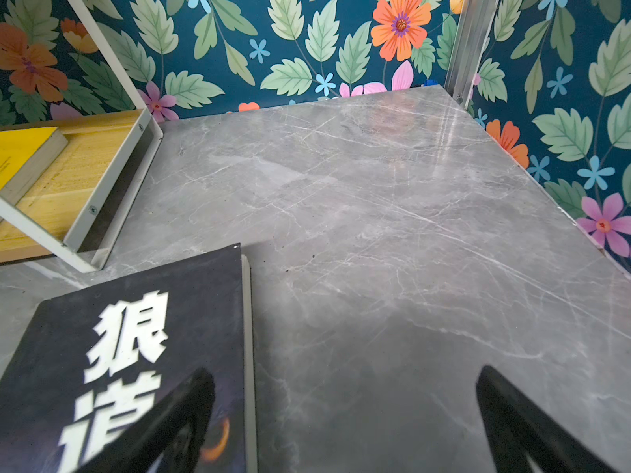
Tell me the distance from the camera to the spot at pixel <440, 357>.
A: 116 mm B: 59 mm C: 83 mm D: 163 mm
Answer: D
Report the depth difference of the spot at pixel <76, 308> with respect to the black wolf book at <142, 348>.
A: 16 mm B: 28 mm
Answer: B
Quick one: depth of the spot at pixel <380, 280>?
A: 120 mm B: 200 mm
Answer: B
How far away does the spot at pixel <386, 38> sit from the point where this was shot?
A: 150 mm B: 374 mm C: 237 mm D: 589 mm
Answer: B
